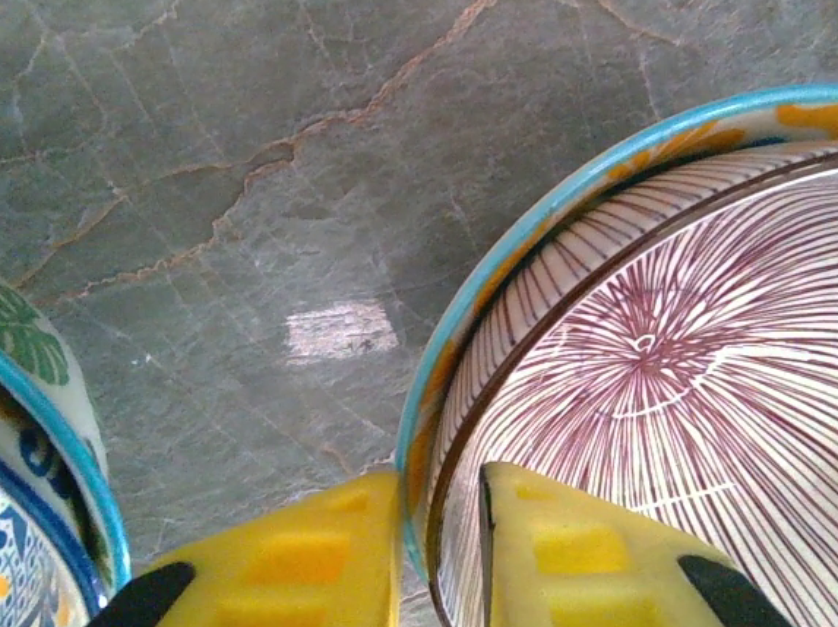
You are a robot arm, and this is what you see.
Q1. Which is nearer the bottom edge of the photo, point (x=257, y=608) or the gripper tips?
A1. Point (x=257, y=608)

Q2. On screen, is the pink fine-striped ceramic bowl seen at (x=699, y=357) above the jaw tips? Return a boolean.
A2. True

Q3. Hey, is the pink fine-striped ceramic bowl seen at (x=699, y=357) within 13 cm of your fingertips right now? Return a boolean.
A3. True

